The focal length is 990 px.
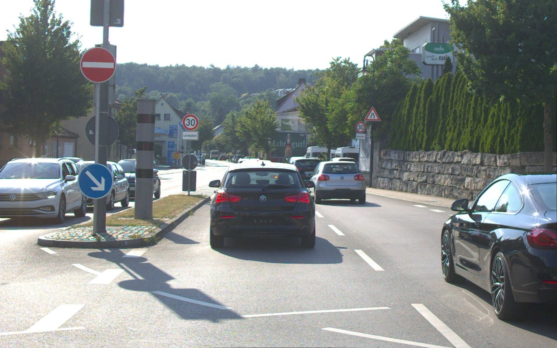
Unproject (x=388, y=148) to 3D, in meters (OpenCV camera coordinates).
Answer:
(5.89, -1.13, 52.20)

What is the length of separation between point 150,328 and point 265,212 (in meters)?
6.86

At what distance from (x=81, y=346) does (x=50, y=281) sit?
13.7 ft

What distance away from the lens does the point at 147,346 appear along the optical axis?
8.12 metres

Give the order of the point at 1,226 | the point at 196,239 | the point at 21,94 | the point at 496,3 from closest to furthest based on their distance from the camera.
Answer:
1. the point at 196,239
2. the point at 1,226
3. the point at 496,3
4. the point at 21,94

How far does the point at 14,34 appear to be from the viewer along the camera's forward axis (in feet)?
202

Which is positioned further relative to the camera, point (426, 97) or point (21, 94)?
point (21, 94)

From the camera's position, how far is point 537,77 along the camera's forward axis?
2935 cm

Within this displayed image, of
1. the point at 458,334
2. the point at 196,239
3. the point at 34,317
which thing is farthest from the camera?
the point at 196,239

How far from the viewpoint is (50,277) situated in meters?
12.4

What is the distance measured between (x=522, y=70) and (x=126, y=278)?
19248 mm

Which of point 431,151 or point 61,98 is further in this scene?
point 61,98

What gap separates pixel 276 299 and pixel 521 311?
9.62 feet

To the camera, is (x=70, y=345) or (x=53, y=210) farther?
(x=53, y=210)

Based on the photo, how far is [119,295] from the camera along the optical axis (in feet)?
36.2

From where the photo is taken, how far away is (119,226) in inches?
762

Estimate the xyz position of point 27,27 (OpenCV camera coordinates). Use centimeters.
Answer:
(-1566, -891, 6245)

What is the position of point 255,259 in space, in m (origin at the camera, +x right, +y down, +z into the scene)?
(-0.32, 1.32, 14.95)

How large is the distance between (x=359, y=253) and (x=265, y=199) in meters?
1.75

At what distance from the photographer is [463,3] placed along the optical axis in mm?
31294

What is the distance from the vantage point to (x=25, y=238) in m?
17.9

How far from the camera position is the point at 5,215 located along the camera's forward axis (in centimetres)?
2137

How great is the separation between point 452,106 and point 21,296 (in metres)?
33.2
